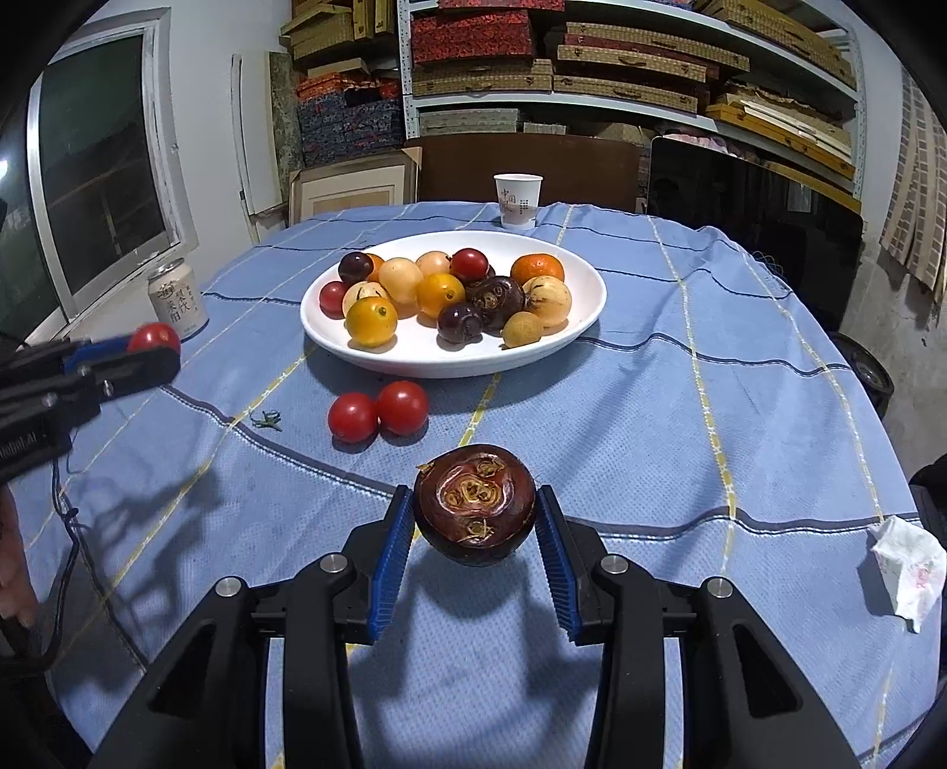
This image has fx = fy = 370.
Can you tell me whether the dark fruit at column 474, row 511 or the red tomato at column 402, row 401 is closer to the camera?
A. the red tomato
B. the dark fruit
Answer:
B.
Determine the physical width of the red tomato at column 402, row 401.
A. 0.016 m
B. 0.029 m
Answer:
B.
